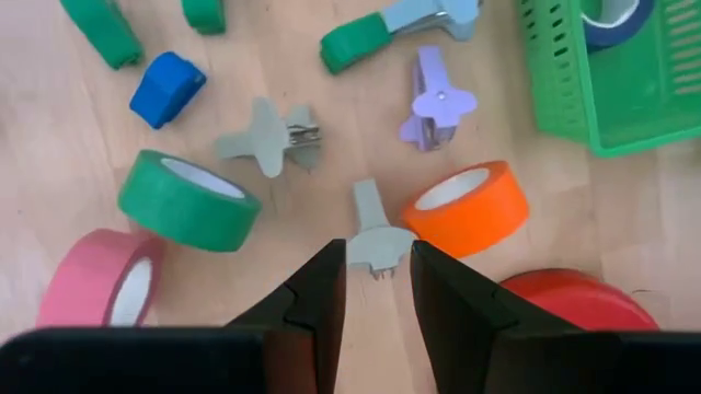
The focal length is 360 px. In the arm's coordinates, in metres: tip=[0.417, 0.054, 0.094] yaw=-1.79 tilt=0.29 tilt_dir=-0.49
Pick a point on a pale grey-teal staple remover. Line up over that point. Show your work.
Pale grey-teal staple remover: pixel (376, 236)
Going straight down, the gripper lands at: (357, 219)
Offset right in the picture ≈ 0.009 m
Offset up in the picture ≈ -0.007 m
Picture right, in the arm's axes = (cos(yaw), sin(yaw)) = (cos(-1.79), sin(-1.79)) = (-0.217, -0.976)
Picture up, in the arm's axes = (-sin(yaw), cos(yaw)) = (0.976, -0.217)
Move = offset right × picture right + offset up × picture up = 0.009 × (-0.217, -0.976) + (-0.007) × (0.976, -0.217) = (-0.009, -0.007) m
Target = tip + move = (0.417, 0.054) + (-0.009, -0.007) = (0.408, 0.047) m
Distance to move = √((-0.009)² + (-0.007)²) = 0.011 m
Lined up already (within 0.02 m)? 0.011 < 0.02, so yes
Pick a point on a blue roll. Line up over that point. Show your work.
Blue roll: pixel (610, 25)
Going straight down, the gripper lands at: (357, 219)
Offset right in the picture ≈ 0.143 m
Offset up in the picture ≈ 0.108 m
Picture right, in the arm's axes = (cos(yaw), sin(yaw)) = (cos(-1.79), sin(-1.79)) = (-0.217, -0.976)
Picture up, in the arm's axes = (-sin(yaw), cos(yaw)) = (0.976, -0.217)
Move = offset right × picture right + offset up × picture up = 0.143 × (-0.217, -0.976) + 0.108 × (0.976, -0.217) = (0.074, -0.163) m
Target = tip + move = (0.417, 0.054) + (0.074, -0.163) = (0.491, -0.109) m
Distance to move = √(0.074² + (-0.163)²) = 0.179 m
Lined up already (within 0.02 m)? 0.179 ≥ 0.02, so no
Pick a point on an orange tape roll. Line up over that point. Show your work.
Orange tape roll: pixel (467, 208)
Going straight down, the gripper lands at: (357, 219)
Offset right in the picture ≈ 0.048 m
Offset up in the picture ≈ 0.010 m
Picture right, in the arm's axes = (cos(yaw), sin(yaw)) = (cos(-1.79), sin(-1.79)) = (-0.217, -0.976)
Picture up, in the arm's axes = (-sin(yaw), cos(yaw)) = (0.976, -0.217)
Move = offset right × picture right + offset up × picture up = 0.048 × (-0.217, -0.976) + 0.010 × (0.976, -0.217) = (-0.001, -0.049) m
Target = tip + move = (0.417, 0.054) + (-0.001, -0.049) = (0.416, 0.005) m
Distance to move = √((-0.001)² + (-0.049)²) = 0.049 m
Lined up already (within 0.02 m)? 0.049 ≥ 0.02, so no
